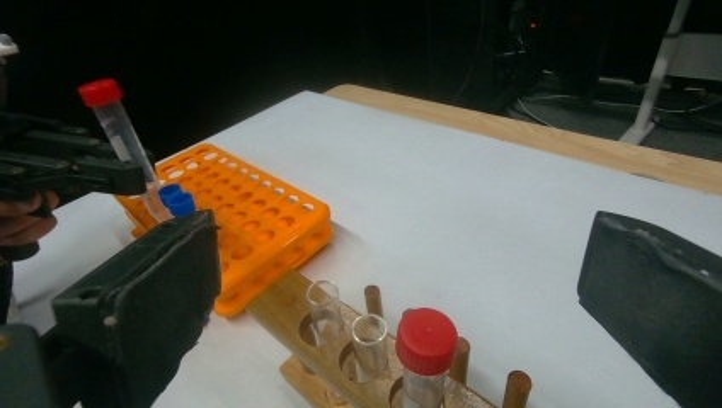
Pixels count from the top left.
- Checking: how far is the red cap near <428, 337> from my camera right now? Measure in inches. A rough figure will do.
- 5 inches.
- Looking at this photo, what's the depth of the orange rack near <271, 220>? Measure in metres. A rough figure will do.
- 0.33 metres.
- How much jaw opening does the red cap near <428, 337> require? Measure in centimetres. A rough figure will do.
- 2 centimetres.
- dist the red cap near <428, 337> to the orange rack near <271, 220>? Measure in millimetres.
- 229 millimetres.
